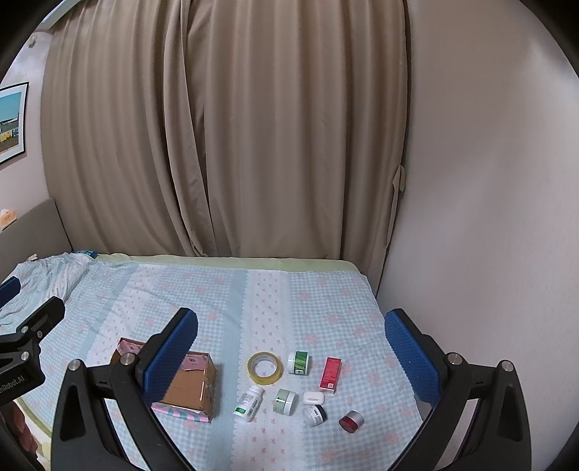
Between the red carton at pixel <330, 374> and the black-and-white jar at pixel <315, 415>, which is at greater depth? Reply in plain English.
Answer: Of the red carton at pixel <330, 374> and the black-and-white jar at pixel <315, 415>, the one farther from the camera is the red carton.
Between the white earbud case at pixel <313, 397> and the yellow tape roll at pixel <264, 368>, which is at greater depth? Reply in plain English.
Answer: Of the white earbud case at pixel <313, 397> and the yellow tape roll at pixel <264, 368>, the one farther from the camera is the yellow tape roll.
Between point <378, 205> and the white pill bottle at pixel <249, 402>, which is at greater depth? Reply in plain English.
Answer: Of point <378, 205> and the white pill bottle at pixel <249, 402>, the one farther from the camera is point <378, 205>.
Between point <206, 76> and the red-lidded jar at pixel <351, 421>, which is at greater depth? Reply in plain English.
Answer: Of point <206, 76> and the red-lidded jar at pixel <351, 421>, the one farther from the camera is point <206, 76>.
